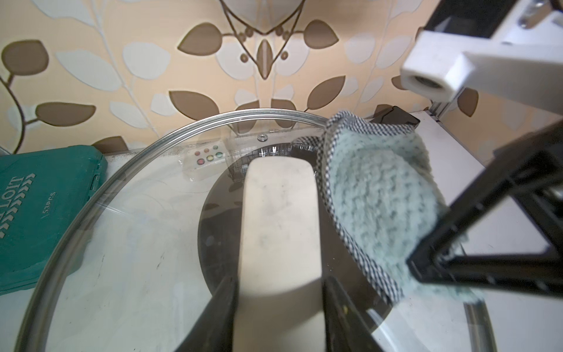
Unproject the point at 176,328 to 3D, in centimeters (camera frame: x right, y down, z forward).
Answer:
(-15.6, 21.4, 29.1)

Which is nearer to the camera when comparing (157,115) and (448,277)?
(448,277)

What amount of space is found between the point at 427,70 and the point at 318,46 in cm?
39.2

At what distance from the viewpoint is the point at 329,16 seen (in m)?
0.403

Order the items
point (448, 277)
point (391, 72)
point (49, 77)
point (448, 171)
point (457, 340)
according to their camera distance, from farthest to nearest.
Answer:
point (391, 72)
point (448, 171)
point (49, 77)
point (457, 340)
point (448, 277)

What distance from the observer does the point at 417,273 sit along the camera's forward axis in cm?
11.5

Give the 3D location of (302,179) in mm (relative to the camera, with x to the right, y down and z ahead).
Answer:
(12, 2, 113)

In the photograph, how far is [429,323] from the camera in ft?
1.017

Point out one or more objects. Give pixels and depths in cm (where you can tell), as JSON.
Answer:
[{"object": "cloth", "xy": [380, 207], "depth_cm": 12.5}, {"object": "lid", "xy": [142, 244]}]

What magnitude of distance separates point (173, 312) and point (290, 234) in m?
0.315

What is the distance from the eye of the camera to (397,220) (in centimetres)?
11.9

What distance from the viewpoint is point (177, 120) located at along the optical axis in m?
0.482

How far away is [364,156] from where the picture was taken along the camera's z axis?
0.455ft

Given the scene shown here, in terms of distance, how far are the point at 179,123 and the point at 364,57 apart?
1.590 ft

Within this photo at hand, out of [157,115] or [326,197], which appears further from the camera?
[157,115]

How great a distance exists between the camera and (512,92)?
0.104 m

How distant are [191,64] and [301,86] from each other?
0.258 metres

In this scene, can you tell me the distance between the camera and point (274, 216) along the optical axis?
101 mm
